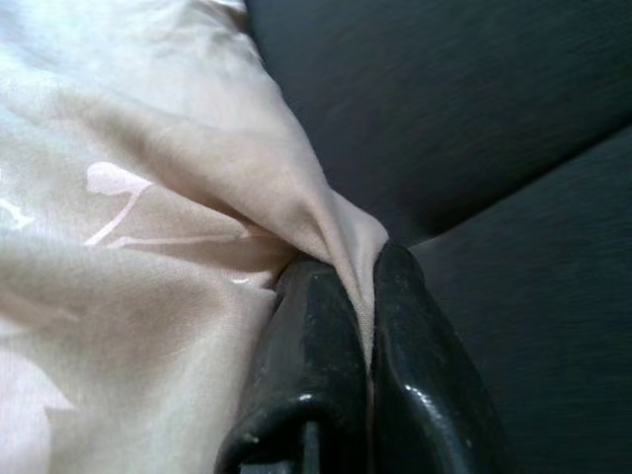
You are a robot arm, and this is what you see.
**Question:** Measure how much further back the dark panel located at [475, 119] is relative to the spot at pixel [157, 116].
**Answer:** 9.5 cm

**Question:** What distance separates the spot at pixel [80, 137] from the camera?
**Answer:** 10.4 cm

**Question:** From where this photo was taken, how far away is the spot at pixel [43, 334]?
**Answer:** 7.5 cm

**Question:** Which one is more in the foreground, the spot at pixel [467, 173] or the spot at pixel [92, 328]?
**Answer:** the spot at pixel [92, 328]

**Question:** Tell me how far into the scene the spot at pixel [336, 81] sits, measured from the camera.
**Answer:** 25.7 cm

